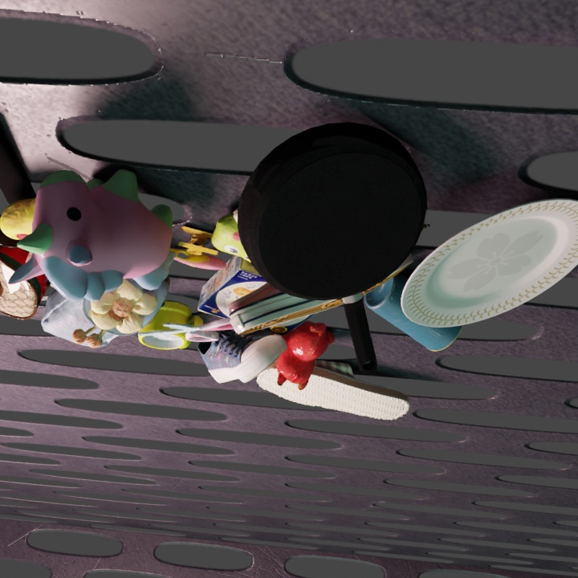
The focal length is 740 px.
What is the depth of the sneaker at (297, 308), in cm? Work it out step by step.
Edges: (230, 304), (403, 269)
Real size parallel to the image plane ≈ 22.0 cm
Size in the image = √((403 − 230)² + (304 − 269)²) = 177 px
Depth = focal length × real size ÷ size in the image = 740 × 22.0 ÷ 177 = 92.0 cm
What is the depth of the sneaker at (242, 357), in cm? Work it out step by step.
Edges: (198, 349), (286, 347)
Real size parallel to the image plane ≈ 13.5 cm
Size in the image = √((286 − 198)² + (349 − 347)²) = 88 px
Depth = focal length × real size ÷ size in the image = 740 × 13.5 ÷ 88 = 113.5 cm
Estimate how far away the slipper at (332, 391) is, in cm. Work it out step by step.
Edges: (256, 376), (409, 406)
Real size parallel to the image plane ≈ 27.1 cm
Size in the image = √((409 − 256)² + (406 − 376)²) = 156 px
Depth = focal length × real size ÷ size in the image = 740 × 27.1 ÷ 156 = 128.6 cm
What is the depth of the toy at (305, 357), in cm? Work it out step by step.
Edges: (318, 322), (279, 385)
Real size parallel to the image plane ≈ 11.3 cm
Size in the image = √((318 − 279)² + (385 − 322)²) = 74 px
Depth = focal length × real size ÷ size in the image = 740 × 11.3 ÷ 74 = 113.0 cm
